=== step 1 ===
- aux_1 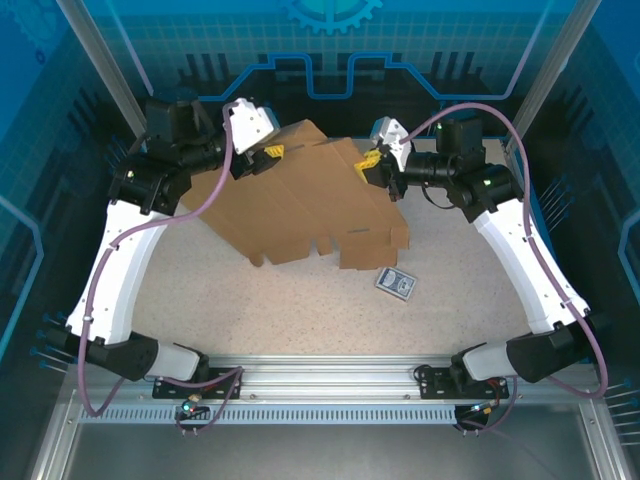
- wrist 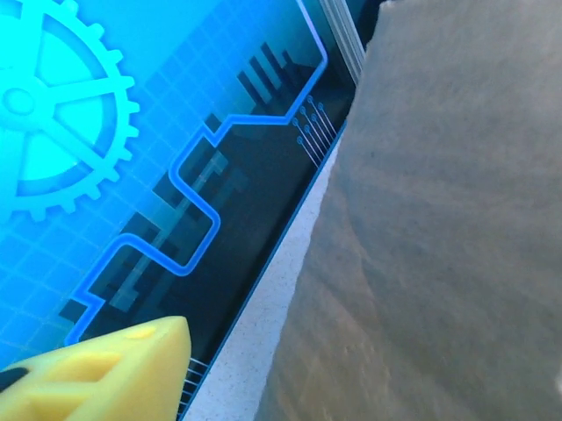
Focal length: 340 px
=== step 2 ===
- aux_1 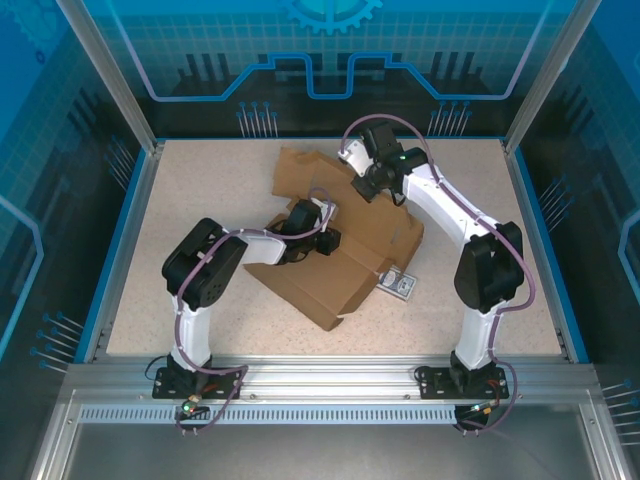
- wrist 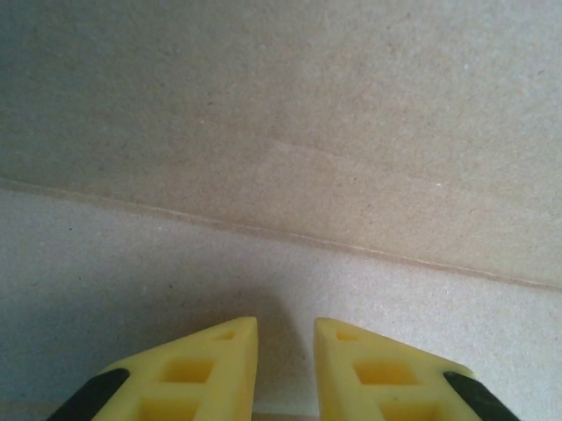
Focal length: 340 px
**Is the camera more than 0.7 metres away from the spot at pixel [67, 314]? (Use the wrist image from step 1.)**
no

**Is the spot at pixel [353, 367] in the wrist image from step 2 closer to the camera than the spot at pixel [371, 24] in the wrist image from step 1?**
yes

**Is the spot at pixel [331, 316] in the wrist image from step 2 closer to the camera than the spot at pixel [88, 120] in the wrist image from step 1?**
yes

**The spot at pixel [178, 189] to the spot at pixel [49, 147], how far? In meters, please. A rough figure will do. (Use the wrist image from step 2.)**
0.03 metres

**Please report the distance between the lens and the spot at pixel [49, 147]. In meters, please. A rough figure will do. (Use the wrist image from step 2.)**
0.09 metres

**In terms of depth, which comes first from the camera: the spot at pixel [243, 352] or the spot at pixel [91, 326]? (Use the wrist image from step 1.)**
the spot at pixel [91, 326]

